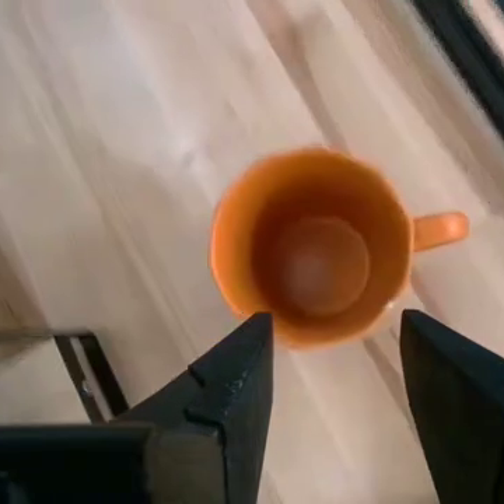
**Question:** Is the orange mug or the handle nearer my end effector?
A. the handle B. the orange mug
**Answer:** A

